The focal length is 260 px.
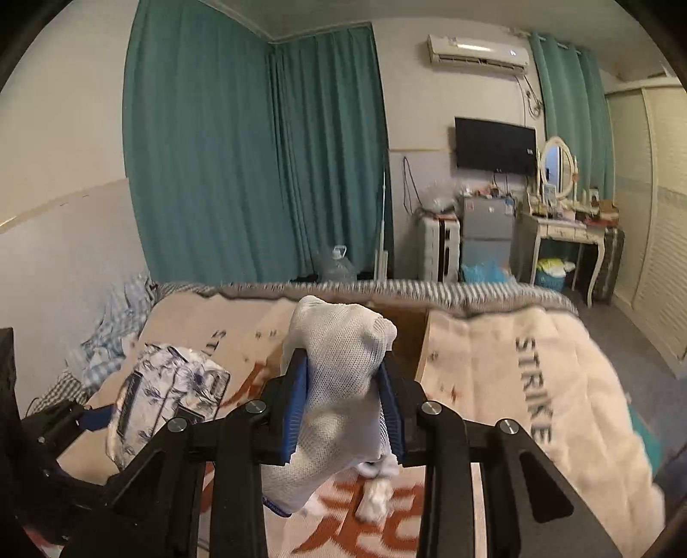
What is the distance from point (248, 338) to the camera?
1.951ft

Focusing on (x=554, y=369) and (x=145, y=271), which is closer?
(x=554, y=369)

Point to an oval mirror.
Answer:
[556, 166]

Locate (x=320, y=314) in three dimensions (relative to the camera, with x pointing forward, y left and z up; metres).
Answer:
(0.133, 0.011, -0.013)

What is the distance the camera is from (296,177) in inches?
85.71

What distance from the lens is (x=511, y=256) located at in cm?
181.4

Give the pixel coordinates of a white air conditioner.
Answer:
(479, 53)

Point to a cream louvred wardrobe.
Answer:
[656,241]

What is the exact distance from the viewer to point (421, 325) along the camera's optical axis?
0.456 metres

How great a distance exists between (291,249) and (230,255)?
0.889 m

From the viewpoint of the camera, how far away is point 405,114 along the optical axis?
177.2 cm

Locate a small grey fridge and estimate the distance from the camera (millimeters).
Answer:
(487, 231), 1646 millimeters

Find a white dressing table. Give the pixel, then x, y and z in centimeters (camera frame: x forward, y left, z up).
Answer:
[561,233], at (141.9, -160.9, 39.9)

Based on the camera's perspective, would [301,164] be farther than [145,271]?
Yes

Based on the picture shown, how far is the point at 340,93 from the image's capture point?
180.2cm

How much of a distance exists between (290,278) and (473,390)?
2.086 metres

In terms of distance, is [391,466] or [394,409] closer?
[394,409]

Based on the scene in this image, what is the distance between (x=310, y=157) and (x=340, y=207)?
52.2 centimetres

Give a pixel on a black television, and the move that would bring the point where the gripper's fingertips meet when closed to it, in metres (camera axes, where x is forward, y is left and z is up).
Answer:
[494,144], offset (1.482, -1.196, 1.168)

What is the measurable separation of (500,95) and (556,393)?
2295 mm

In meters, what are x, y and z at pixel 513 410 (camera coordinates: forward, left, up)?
(0.322, -0.270, -0.194)

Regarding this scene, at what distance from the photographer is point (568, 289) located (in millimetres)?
1774

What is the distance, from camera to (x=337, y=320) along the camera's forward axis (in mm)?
126
